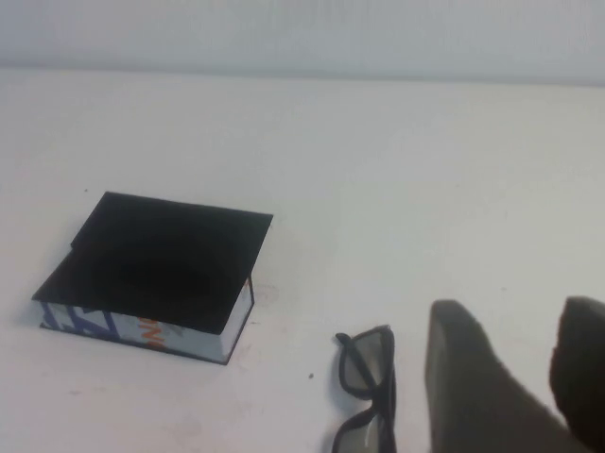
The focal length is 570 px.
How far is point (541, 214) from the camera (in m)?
0.572
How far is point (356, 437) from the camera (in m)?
0.397
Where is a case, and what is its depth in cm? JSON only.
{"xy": [156, 260], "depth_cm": 48.3}
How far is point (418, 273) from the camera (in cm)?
51.8
